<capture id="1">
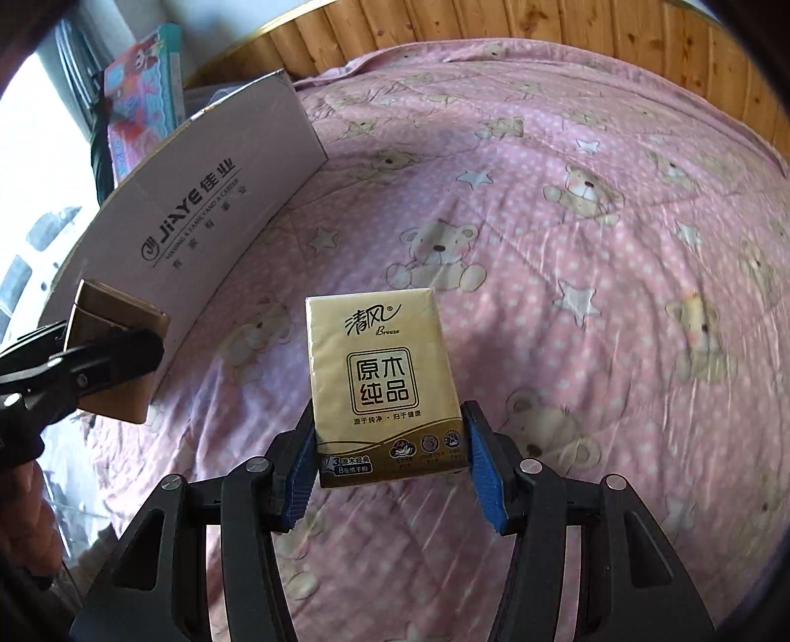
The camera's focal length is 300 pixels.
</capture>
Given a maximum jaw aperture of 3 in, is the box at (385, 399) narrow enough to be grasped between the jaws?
Yes
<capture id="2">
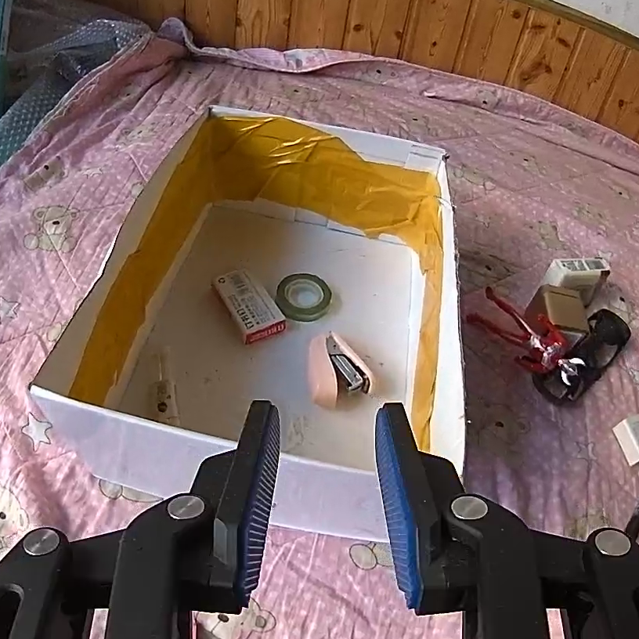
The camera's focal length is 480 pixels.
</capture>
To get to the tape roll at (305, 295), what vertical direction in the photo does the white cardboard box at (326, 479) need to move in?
Up
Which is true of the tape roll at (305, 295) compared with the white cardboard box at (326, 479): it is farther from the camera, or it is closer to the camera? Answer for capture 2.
Farther
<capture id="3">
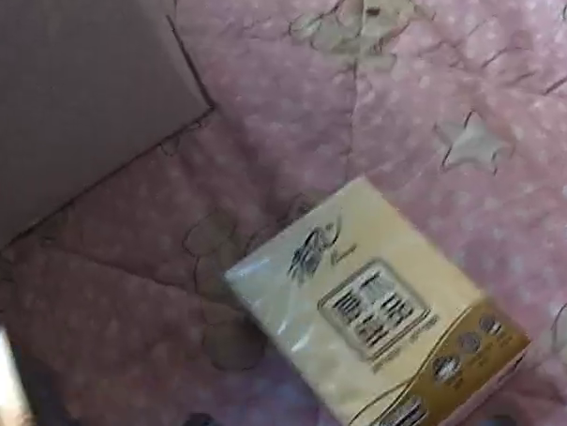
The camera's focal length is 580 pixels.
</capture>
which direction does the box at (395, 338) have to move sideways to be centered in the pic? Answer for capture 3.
Left
